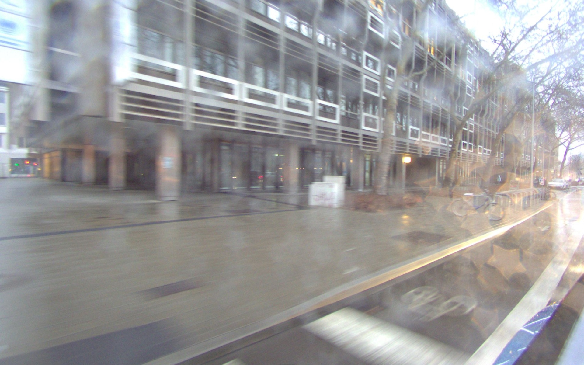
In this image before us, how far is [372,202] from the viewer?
13.3m

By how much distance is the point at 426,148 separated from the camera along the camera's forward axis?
28218 mm

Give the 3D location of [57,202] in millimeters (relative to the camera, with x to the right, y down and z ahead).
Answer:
(-8786, 860, 11503)

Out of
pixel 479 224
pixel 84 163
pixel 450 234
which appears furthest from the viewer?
pixel 84 163

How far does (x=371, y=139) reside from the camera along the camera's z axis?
76.5 feet

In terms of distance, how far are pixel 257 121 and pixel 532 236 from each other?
11.8 m

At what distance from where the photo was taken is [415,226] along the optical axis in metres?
8.28

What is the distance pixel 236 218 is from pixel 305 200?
5.96 metres

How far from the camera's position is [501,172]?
54.1 m

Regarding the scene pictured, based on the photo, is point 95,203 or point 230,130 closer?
point 95,203

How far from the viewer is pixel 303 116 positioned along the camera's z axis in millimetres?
17768

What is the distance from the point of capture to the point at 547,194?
72.4ft

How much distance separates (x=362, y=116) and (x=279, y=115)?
7746 millimetres

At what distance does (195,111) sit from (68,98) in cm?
506

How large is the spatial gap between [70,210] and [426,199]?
17.0 m

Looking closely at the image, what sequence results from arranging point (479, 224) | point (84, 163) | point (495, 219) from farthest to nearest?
point (84, 163)
point (495, 219)
point (479, 224)

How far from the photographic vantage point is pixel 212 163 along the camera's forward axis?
17579 millimetres

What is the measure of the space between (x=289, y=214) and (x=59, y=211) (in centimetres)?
711

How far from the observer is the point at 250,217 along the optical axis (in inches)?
362

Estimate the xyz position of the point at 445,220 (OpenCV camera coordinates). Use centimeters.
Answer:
(515, 130, 985)

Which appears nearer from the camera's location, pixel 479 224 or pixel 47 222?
pixel 47 222

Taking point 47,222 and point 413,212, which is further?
point 413,212

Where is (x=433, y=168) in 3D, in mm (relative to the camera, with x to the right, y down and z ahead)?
(16165, -1085, 33645)
